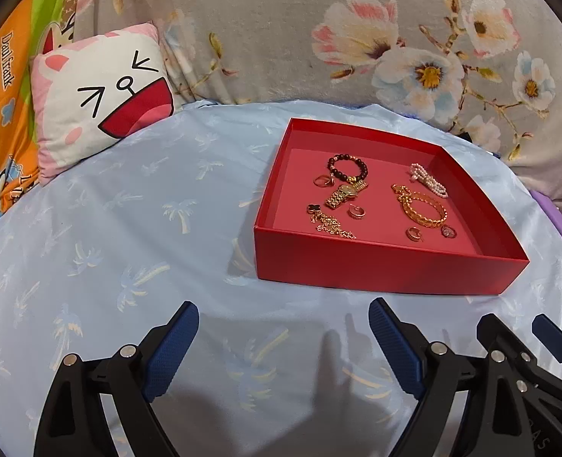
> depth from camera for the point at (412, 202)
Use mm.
251 millimetres.
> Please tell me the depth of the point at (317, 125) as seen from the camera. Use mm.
311 millimetres.
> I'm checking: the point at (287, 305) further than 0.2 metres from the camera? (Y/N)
N.
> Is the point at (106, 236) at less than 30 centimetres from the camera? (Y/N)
Y.
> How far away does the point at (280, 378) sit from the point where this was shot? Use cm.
11.3 centimetres.
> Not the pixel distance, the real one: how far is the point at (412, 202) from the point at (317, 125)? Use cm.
16.9 centimetres.
